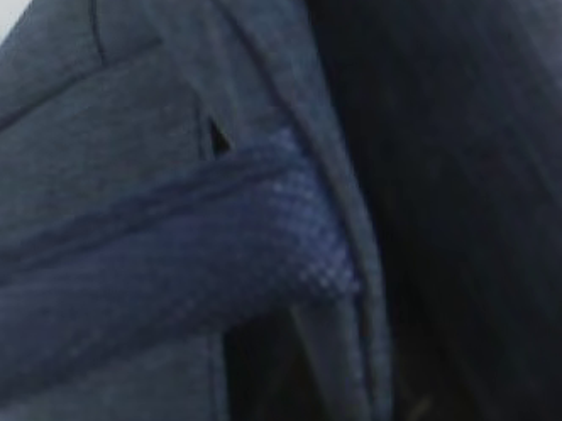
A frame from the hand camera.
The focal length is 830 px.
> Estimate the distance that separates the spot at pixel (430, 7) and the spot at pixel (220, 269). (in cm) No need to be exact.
4
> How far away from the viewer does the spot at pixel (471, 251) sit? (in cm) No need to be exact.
10
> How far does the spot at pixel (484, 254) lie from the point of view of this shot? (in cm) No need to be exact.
10
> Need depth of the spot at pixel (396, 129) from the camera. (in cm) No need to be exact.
10
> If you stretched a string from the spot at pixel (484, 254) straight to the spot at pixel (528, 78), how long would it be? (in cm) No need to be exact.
2
